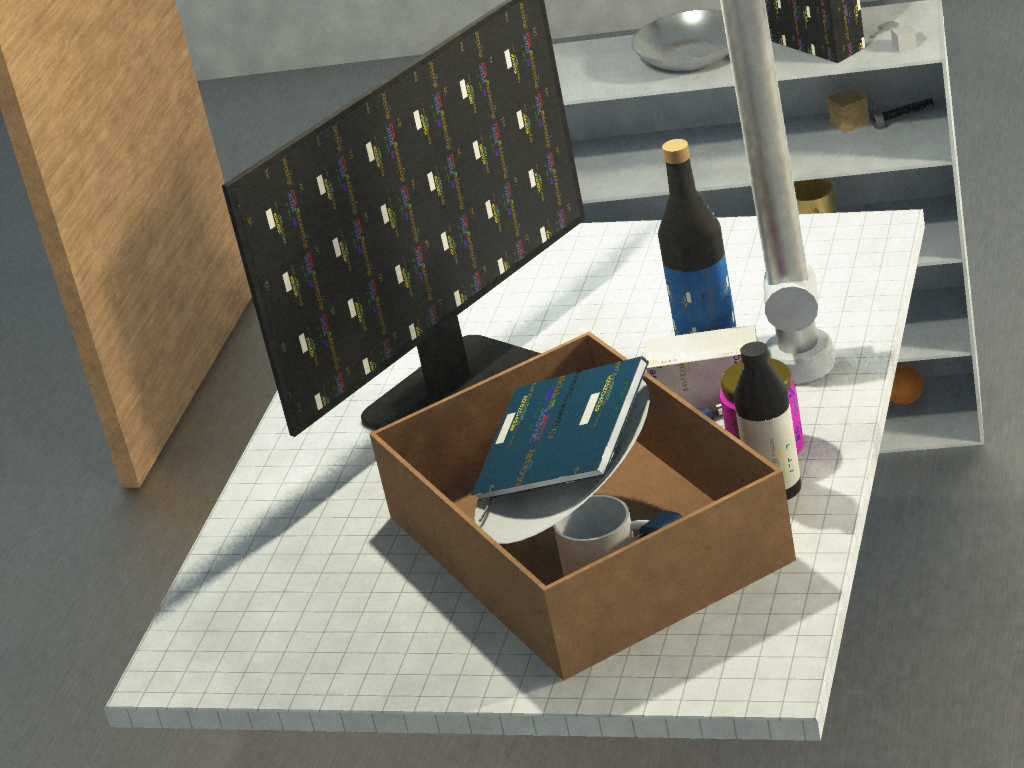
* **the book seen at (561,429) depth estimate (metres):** 2.84
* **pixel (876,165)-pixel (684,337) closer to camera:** pixel (684,337)
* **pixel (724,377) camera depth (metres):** 2.95
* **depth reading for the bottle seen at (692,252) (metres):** 3.06
